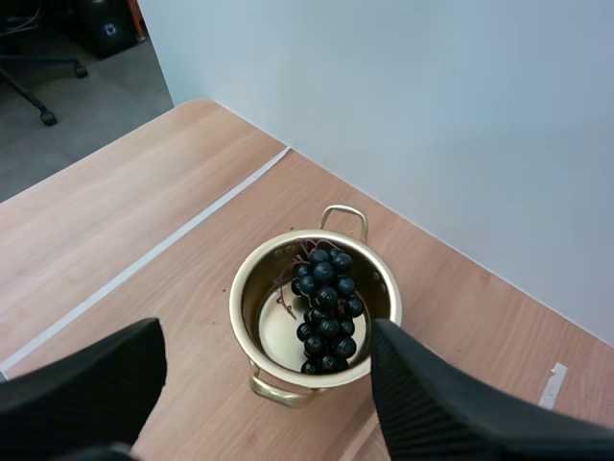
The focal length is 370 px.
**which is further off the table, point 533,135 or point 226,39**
point 533,135

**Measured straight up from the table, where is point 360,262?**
0.061 m

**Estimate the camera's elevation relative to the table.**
0.397 m

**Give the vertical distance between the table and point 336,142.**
0.059 m

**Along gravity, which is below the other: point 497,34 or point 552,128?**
point 552,128

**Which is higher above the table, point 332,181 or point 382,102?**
point 382,102

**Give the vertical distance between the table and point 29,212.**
0.000 m

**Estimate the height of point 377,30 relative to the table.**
0.224 m

